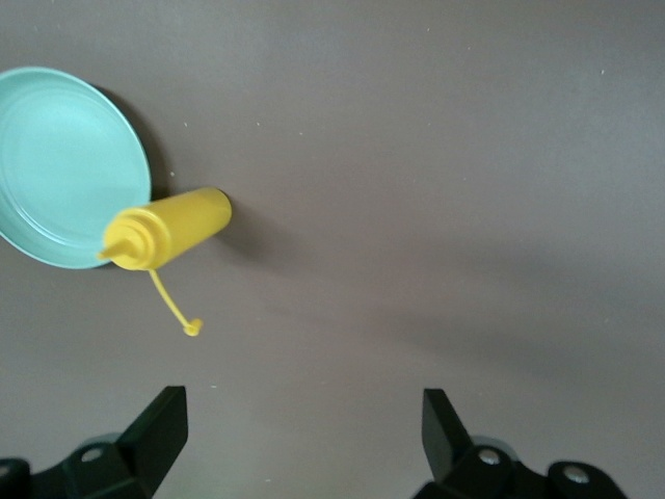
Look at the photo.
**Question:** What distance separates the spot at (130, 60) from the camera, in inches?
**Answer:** Roughly 15.3 in.

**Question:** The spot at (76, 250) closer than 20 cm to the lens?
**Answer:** no

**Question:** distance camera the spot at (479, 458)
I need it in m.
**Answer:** Approximately 0.103 m.

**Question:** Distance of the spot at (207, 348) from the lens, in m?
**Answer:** I'd estimate 0.473 m.

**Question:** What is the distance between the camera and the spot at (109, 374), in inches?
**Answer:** 19.6 in.

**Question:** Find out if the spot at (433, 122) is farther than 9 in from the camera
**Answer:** yes

